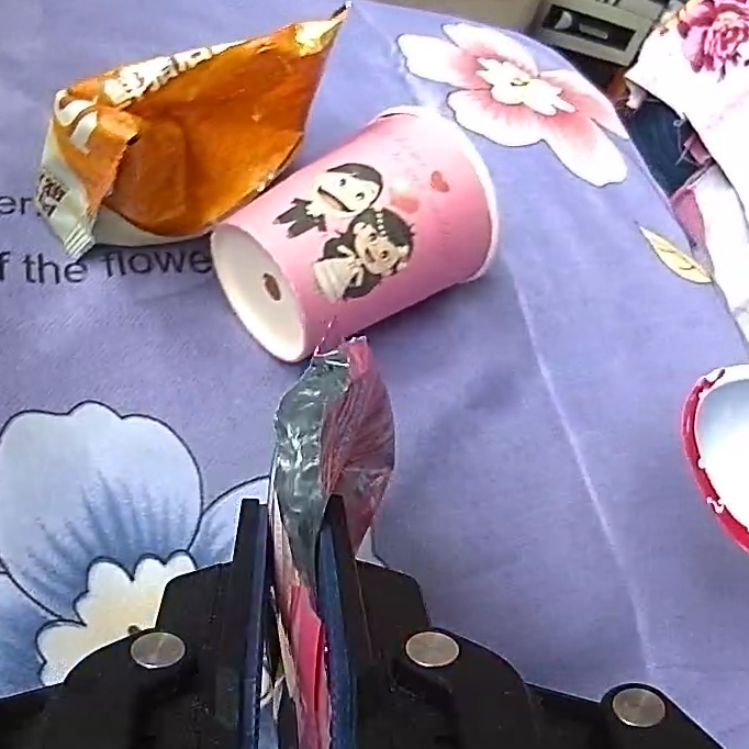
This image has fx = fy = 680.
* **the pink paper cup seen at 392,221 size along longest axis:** 0.103 m.
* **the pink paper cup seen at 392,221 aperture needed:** 0.058 m.
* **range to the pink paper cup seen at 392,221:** 0.214 m.
